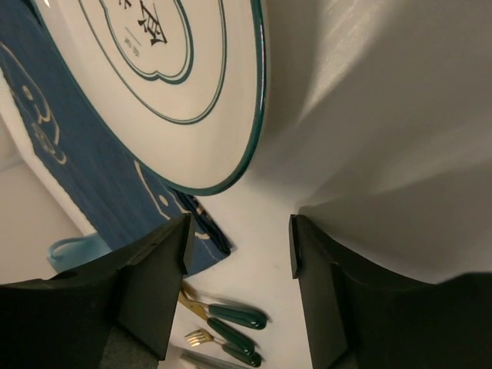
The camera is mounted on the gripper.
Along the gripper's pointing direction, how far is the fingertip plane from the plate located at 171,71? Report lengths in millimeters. 60 millimeters
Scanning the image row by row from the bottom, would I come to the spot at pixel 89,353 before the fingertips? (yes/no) yes
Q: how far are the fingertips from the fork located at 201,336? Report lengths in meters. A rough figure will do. 0.37 meters
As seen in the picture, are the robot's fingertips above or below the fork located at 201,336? above
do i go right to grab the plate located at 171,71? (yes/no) no
